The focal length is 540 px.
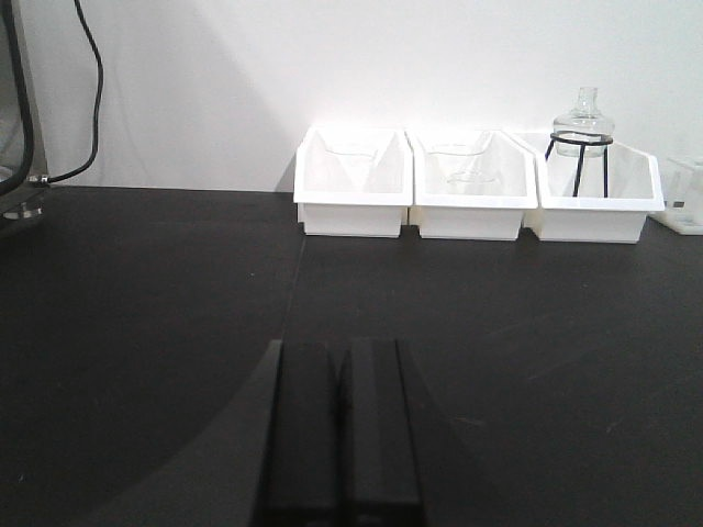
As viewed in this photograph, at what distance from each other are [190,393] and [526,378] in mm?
262

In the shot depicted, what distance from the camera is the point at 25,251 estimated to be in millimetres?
646

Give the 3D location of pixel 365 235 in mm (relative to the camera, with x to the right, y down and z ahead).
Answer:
(36, -1, 719)

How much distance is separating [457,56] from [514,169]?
8.46 inches

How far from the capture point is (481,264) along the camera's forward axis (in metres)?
0.643

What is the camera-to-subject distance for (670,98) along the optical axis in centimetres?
85.2

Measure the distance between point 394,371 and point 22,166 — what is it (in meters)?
0.769

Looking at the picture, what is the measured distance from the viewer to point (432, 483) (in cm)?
7.3

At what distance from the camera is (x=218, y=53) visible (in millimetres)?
831

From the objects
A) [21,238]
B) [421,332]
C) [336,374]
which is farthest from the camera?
[21,238]

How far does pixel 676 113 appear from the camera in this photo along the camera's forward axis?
86.1cm

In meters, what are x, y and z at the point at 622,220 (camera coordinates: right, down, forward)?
(0.361, -0.021, 0.695)

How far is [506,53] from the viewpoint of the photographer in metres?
0.827

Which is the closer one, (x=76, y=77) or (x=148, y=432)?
(x=148, y=432)

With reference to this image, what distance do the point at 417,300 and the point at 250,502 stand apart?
49.9 centimetres

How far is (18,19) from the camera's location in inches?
28.35

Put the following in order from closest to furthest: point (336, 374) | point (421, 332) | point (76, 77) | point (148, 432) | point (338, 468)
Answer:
point (338, 468) < point (336, 374) < point (148, 432) < point (421, 332) < point (76, 77)

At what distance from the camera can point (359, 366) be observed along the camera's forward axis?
10.2cm

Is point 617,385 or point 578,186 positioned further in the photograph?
point 578,186

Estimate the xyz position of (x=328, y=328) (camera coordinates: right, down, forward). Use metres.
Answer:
(-0.009, 0.085, 0.500)

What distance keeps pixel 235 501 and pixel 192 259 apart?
1.952ft

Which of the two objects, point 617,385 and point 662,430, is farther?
point 617,385

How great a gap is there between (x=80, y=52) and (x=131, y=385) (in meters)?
0.617
